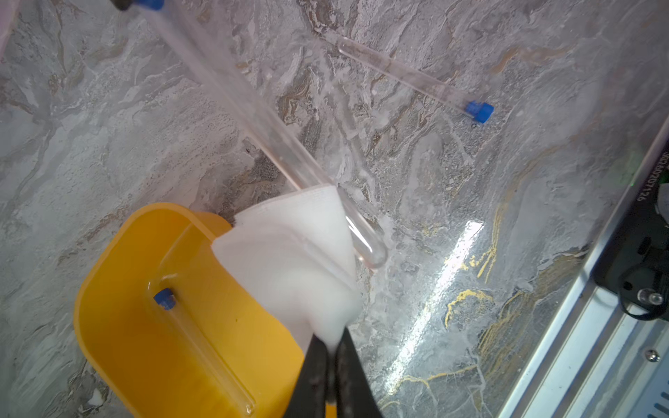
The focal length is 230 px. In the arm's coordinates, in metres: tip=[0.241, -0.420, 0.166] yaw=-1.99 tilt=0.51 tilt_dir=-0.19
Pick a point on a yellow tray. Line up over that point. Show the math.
Yellow tray: pixel (140, 356)
Going straight down, the gripper lands at: (349, 260)
Error right in the image ≈ -0.209 m
Error up in the image ≈ -0.089 m
Image right, in the arm's axes = (cos(yaw), sin(yaw)) = (cos(-1.99), sin(-1.99)) = (-0.407, -0.913)
Image up, in the arm's axes = (-sin(yaw), cos(yaw)) = (0.913, -0.407)
Move = error right × image right + error up × image up = -0.209 × (-0.407, -0.913) + (-0.089) × (0.913, -0.407) = (0.004, 0.227) m
Target = tip + move = (0.241, -0.420) + (0.004, 0.227) = (0.245, -0.193) m
Length of the move = √(0.004² + 0.227²) = 0.227 m
Lined up before moving (within 0.02 m)? 0.227 ≥ 0.02, so no
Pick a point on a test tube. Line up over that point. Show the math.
Test tube: pixel (461, 100)
Going straight down, the gripper lands at: (349, 260)
Error right in the image ≈ 0.107 m
Error up in the image ≈ 0.147 m
Image right, in the arm's axes = (cos(yaw), sin(yaw)) = (cos(-1.99), sin(-1.99)) = (-0.407, -0.913)
Image up, in the arm's axes = (-sin(yaw), cos(yaw)) = (0.913, -0.407)
Move = error right × image right + error up × image up = 0.107 × (-0.407, -0.913) + 0.147 × (0.913, -0.407) = (0.091, -0.158) m
Target = tip + move = (0.241, -0.420) + (0.091, -0.158) = (0.332, -0.578) m
Length of the move = √(0.091² + (-0.158)²) = 0.182 m
Lined up before moving (within 0.02 m)? 0.182 ≥ 0.02, so no
